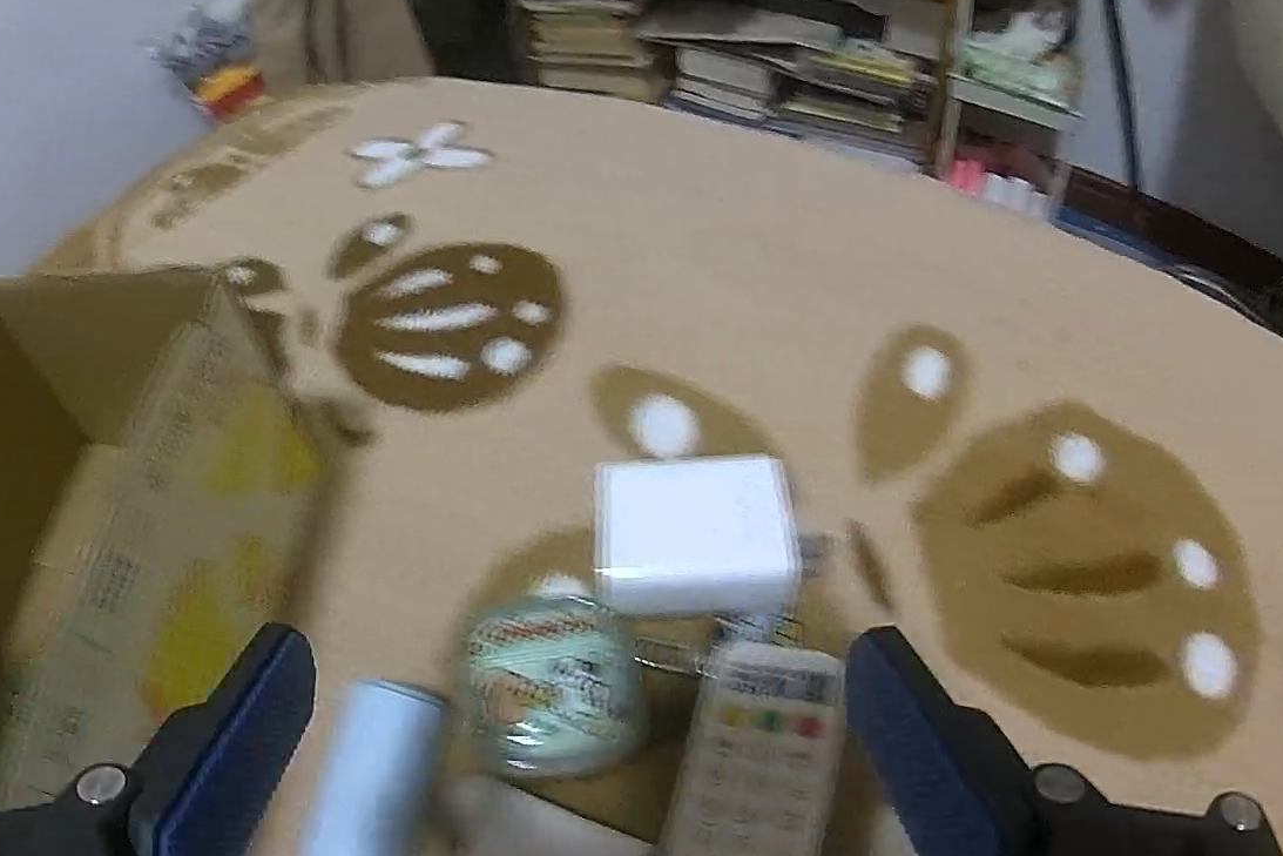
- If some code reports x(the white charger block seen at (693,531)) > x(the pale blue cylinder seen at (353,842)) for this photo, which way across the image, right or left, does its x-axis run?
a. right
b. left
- a
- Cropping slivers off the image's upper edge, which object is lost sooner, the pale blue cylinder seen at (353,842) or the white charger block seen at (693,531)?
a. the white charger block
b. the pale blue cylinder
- a
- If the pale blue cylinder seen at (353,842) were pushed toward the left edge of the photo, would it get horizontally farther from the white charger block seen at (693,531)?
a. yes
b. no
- a
